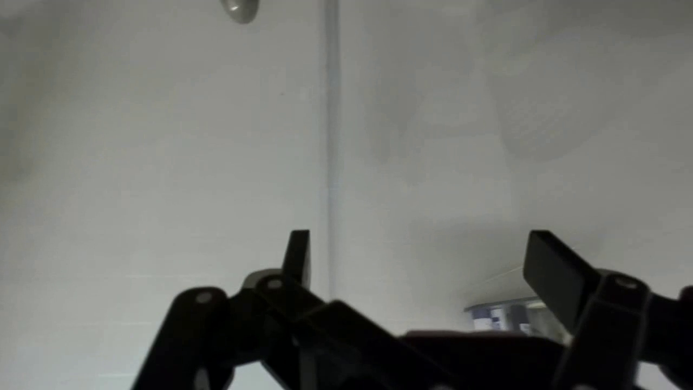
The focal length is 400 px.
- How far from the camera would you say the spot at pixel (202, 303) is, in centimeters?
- 10.7 centimeters
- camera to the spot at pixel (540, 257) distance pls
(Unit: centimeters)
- 15.7 centimeters
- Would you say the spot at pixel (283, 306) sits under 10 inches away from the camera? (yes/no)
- Yes
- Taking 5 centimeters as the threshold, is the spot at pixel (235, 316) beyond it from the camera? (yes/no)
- Yes
